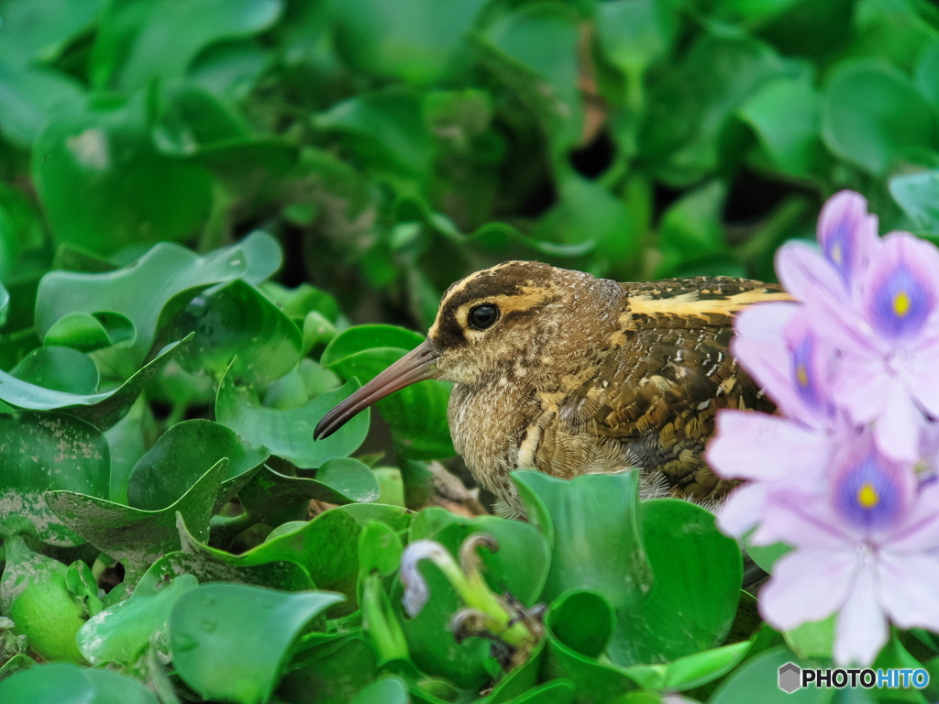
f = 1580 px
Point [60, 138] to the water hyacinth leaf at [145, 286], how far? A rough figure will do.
0.14 m
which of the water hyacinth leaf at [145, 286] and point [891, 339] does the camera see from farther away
The water hyacinth leaf at [145, 286]
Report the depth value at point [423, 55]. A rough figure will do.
0.76 m
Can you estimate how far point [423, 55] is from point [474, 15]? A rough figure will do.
0.03 m
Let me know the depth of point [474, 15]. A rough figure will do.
0.75 m
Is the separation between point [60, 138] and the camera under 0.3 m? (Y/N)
N
